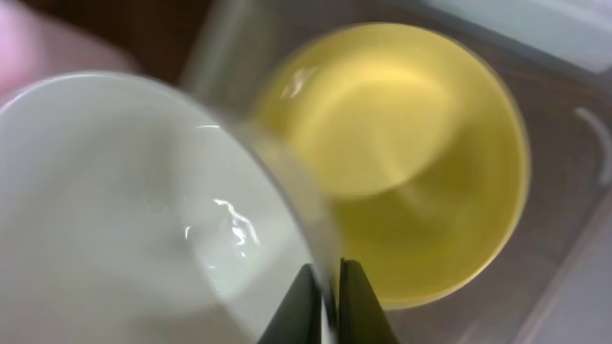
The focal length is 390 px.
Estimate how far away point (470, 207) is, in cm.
18.4
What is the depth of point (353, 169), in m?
0.202
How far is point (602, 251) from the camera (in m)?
0.193
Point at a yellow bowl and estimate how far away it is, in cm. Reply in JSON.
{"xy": [389, 110], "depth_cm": 19.2}
